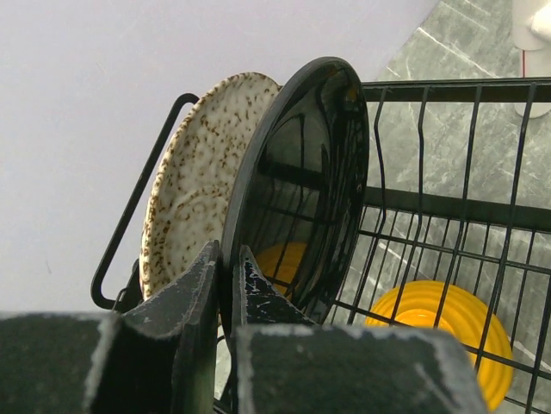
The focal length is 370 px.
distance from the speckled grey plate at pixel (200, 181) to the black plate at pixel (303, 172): 6.4 centimetres
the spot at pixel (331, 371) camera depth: 3.2 centimetres
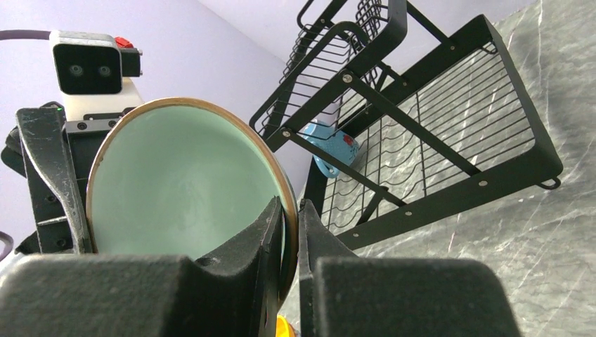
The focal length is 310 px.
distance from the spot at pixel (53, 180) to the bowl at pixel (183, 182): 7.9 centimetres
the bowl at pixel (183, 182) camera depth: 17.4 centimetres
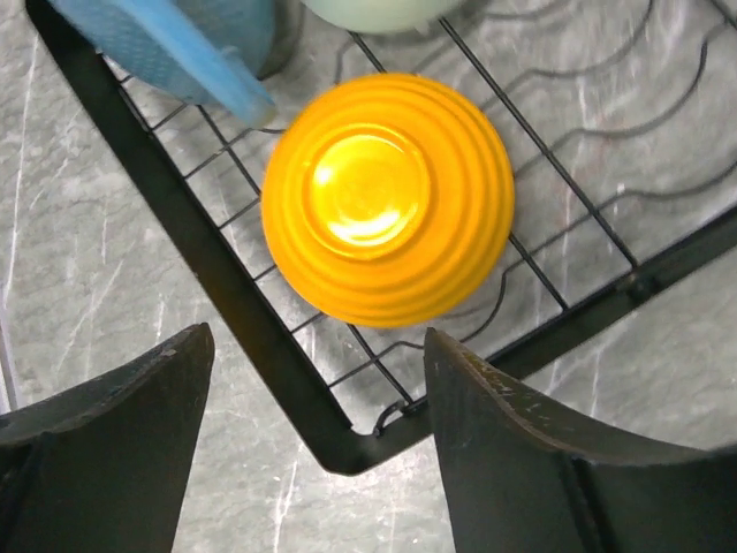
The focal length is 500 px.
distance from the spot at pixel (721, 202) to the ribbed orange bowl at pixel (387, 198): 16.7 centimetres
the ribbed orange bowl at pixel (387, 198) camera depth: 20.2 centimetres
